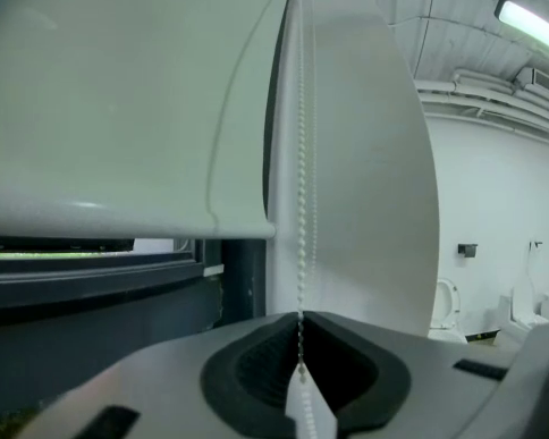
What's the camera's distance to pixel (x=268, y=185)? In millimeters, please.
About 253 mm from the camera.
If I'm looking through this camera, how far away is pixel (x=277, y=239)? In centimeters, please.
It's about 23.8 cm away.
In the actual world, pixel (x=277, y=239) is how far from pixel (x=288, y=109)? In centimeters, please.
Estimated: 21.2 cm.
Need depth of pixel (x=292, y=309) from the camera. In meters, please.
0.220 m or so.
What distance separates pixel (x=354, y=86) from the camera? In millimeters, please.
Roughly 210 mm.
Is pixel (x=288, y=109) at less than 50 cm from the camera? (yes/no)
yes
